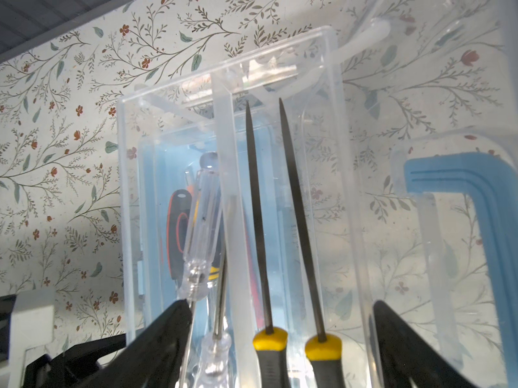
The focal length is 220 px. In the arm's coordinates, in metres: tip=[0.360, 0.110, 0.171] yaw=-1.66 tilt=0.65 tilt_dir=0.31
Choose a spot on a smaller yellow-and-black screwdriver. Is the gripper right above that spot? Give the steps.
Smaller yellow-and-black screwdriver: pixel (272, 364)
Where the gripper would land: (316, 254)
Error right in the picture ~ -0.006 m
Error up in the picture ~ -0.029 m
Picture right, in the arm's axes = (cos(yaw), sin(yaw)) = (cos(-1.66), sin(-1.66)) = (-0.089, -0.996)
Picture up, in the arm's axes = (-sin(yaw), cos(yaw)) = (0.996, -0.089)
Move = error right * picture right + error up * picture up = -0.006 * (-0.089, -0.996) + (-0.029) * (0.996, -0.089) = (-0.028, 0.009) m
Goal = tip + move = (0.360, 0.110) + (-0.028, 0.009) = (0.332, 0.119) m
Length of the move = sqrt((-0.028)**2 + 0.009**2) = 0.029 m
Lined up (within 0.02 m)? 0.029 >= 0.02, so no
